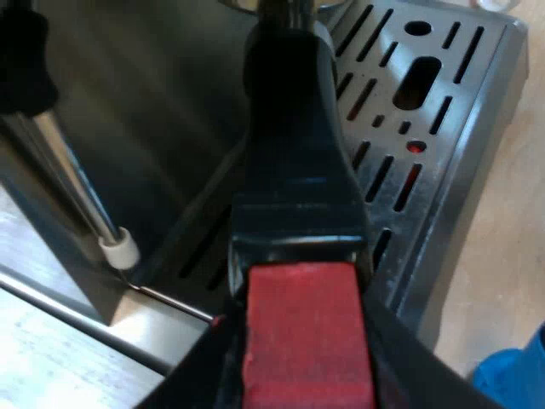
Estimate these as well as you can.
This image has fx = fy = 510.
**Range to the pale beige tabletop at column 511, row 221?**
0.323 m

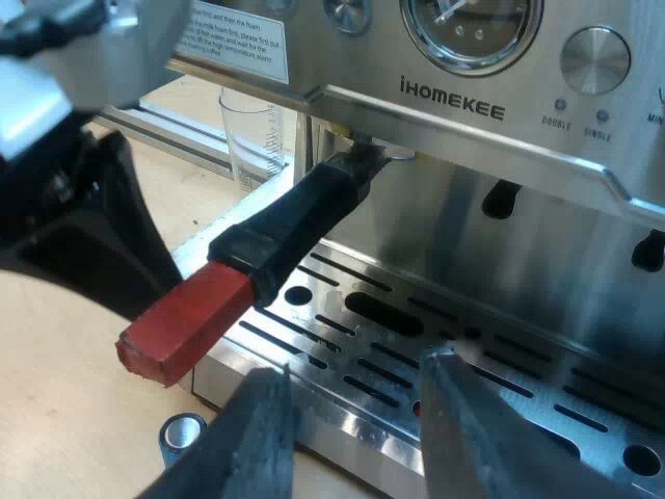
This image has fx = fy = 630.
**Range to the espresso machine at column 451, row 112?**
0.223 m

